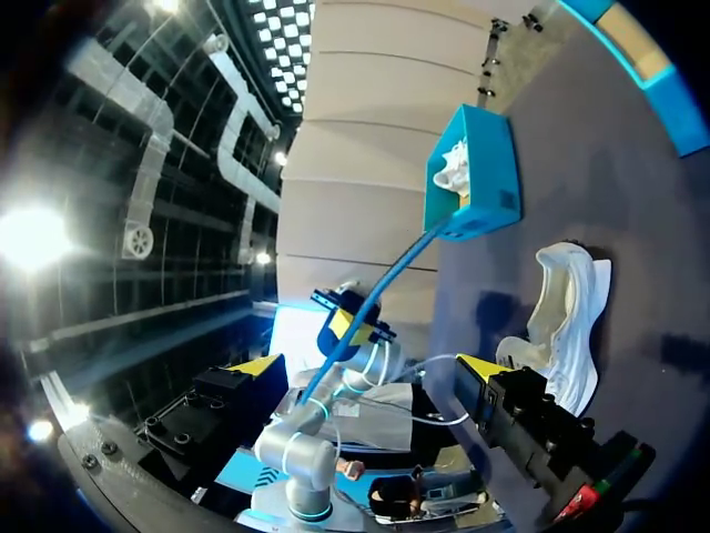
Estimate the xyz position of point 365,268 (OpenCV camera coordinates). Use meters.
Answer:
(-0.048, -0.043, 2.054)

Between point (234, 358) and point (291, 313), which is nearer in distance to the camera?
point (291, 313)

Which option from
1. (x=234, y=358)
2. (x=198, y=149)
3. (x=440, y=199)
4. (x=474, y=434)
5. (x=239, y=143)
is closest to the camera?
(x=474, y=434)

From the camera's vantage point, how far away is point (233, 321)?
5183 mm

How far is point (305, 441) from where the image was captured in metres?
0.424

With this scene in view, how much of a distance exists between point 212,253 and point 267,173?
2.615 meters

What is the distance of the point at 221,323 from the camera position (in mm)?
4761

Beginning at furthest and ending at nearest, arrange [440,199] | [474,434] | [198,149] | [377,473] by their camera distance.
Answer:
1. [198,149]
2. [377,473]
3. [440,199]
4. [474,434]

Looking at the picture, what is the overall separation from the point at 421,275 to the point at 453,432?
5.119 feet

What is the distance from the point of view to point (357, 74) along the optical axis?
168.0cm

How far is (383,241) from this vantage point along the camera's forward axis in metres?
1.991

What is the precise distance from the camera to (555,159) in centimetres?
30.8

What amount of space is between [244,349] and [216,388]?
22.549ft

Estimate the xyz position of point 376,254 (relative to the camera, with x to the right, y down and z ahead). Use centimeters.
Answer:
(4.8, -15.8, 202.1)

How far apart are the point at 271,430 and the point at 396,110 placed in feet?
8.293

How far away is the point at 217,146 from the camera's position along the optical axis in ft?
11.680

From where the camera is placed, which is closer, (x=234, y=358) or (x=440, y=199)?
(x=440, y=199)

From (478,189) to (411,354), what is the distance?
202.9 centimetres

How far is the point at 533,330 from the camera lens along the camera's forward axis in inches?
10.23

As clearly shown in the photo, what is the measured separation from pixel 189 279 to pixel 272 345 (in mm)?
3538

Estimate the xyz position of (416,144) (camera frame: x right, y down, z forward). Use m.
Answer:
(0.437, -1.230, 1.979)

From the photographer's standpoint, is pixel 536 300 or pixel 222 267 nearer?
pixel 536 300

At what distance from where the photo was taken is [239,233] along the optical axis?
16.694ft
